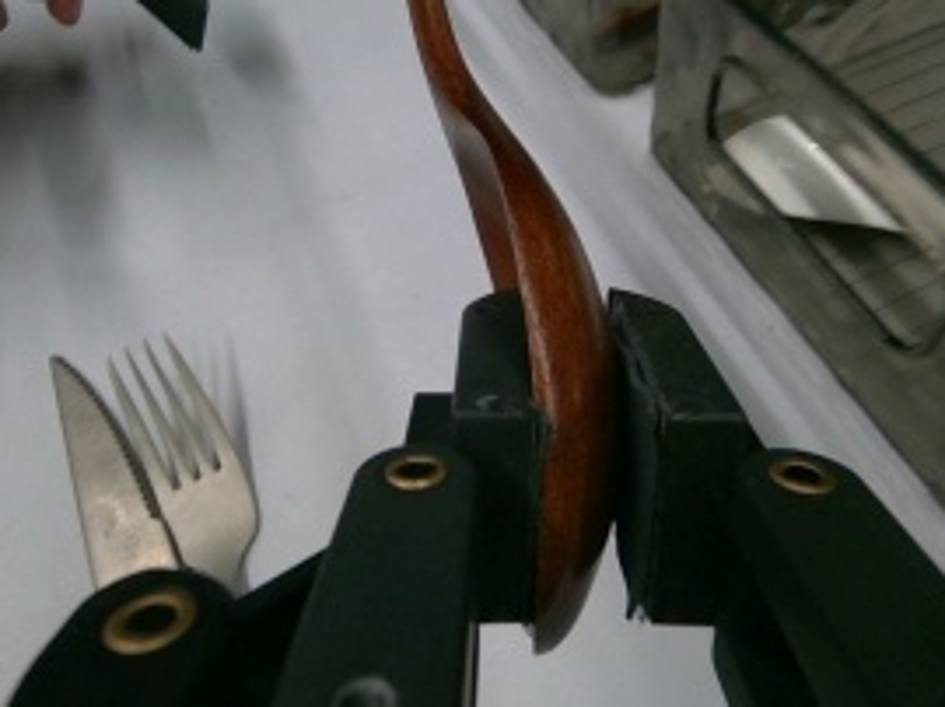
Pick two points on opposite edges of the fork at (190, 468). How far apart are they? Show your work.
True size ≈ 2.4 cm
Edges: (150, 486), (234, 450)
Apparent size = sqrt((234 - 150)^2 + (486 - 450)^2) = 91 px
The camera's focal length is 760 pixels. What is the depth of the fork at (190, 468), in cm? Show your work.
Depth = focal length * true size / apparent size = 760 * 2.4 / 91 = 20.0 cm
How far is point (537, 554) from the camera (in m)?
0.07
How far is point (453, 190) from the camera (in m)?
0.26
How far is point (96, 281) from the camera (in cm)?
25.2
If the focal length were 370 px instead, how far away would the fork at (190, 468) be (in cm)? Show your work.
Depth = focal length * true size / apparent size = 370 * 2.4 / 91 = 9.8 cm
